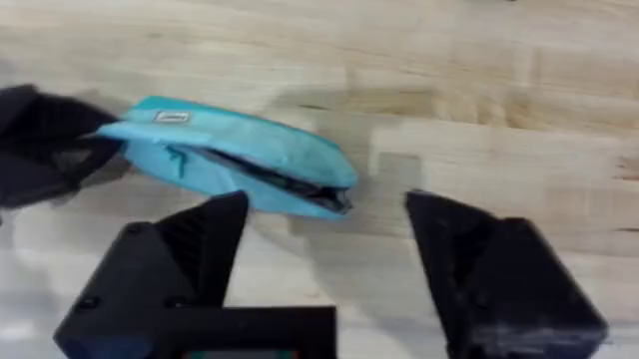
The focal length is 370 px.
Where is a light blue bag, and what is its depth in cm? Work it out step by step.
Position in the image: (218, 151)
Opposite edges: (115, 122), (347, 189)
Apparent span = √((347 − 115)² + (189 − 122)²) = 241 px
Actual span ≈ 20.4 cm
Distance from the camera = focal length × actual span ÷ apparent span = 370 × 20.4 ÷ 241 = 31.3 cm
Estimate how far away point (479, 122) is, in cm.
40.3
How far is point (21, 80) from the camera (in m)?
0.364
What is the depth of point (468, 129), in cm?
40.3
